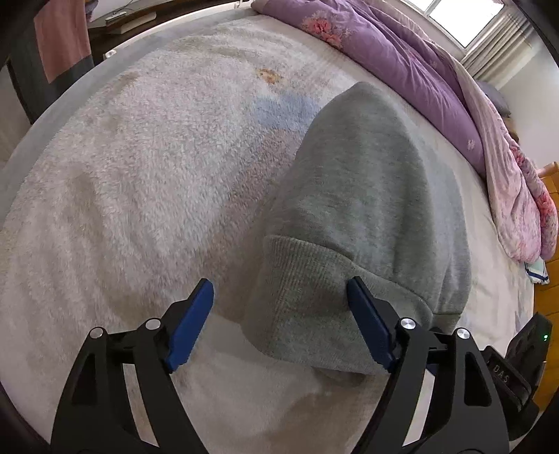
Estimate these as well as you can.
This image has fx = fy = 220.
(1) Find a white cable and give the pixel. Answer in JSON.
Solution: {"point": null}
